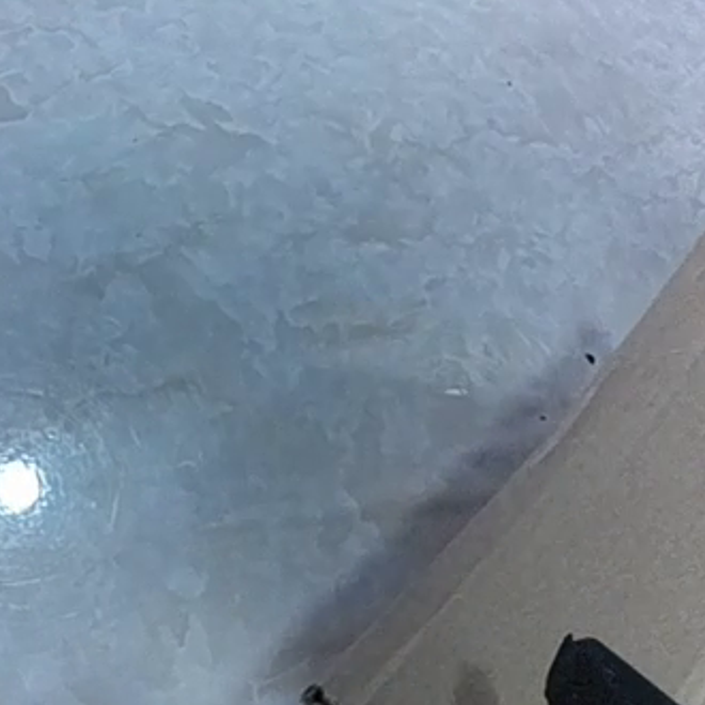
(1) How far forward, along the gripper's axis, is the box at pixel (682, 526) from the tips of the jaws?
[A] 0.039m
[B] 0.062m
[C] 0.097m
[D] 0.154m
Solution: [A]
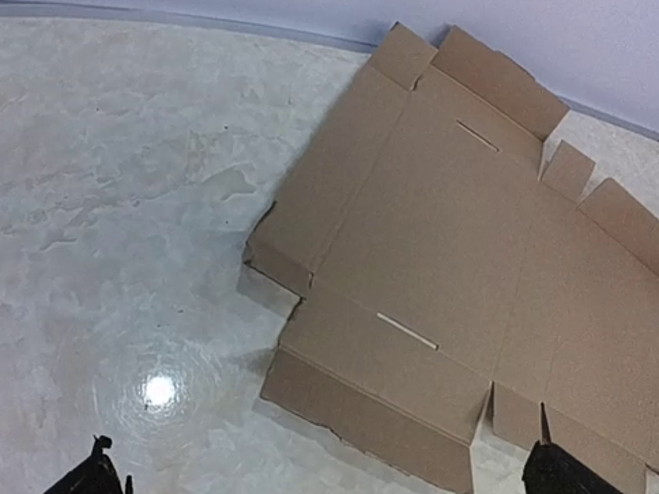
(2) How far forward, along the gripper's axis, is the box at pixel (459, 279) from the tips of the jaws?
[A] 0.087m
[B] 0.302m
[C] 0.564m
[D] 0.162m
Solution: [B]
